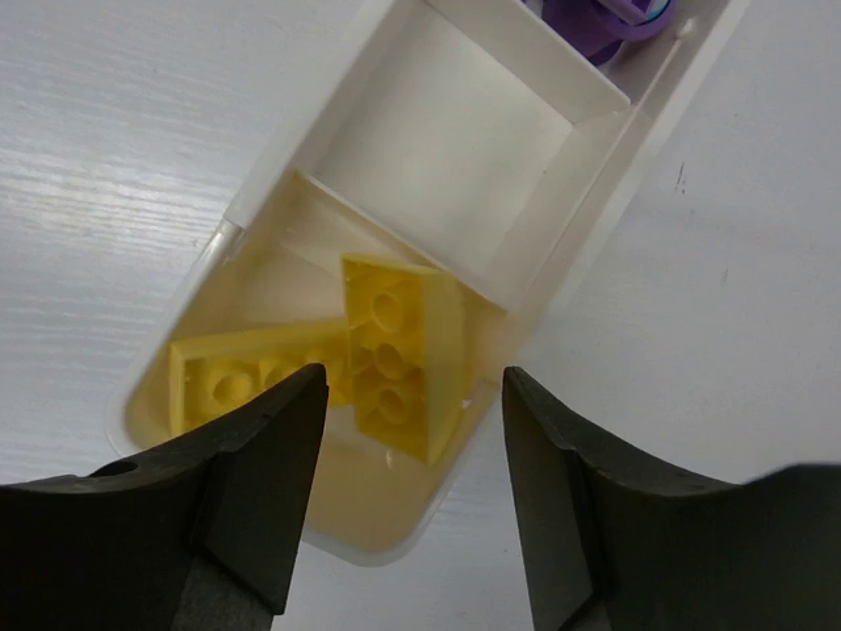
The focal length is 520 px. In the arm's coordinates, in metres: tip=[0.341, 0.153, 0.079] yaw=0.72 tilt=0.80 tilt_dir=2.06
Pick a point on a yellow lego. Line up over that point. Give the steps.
Yellow lego: at (404, 308)
Where the gripper would land: (412, 377)
Error right in the picture ≈ -0.004 m
Error up in the picture ≈ 0.022 m
Picture right, in the arm's axes = (cos(yaw), sin(yaw)) = (cos(0.72), sin(0.72)) = (0.752, 0.659)
Picture up, in the arm's axes = (-sin(yaw), cos(yaw)) = (-0.659, 0.752)
Move = error right × picture right + error up × picture up = -0.004 × (0.752, 0.659) + 0.022 × (-0.659, 0.752) = (-0.018, 0.014) m
New position = tip + move = (0.341, 0.153) + (-0.018, 0.014) = (0.323, 0.167) m
Distance to move = √((-0.018)² + 0.014²) = 0.023 m
Lined up to begin with (within 0.02 m)? 0.023 ≥ 0.02, so no
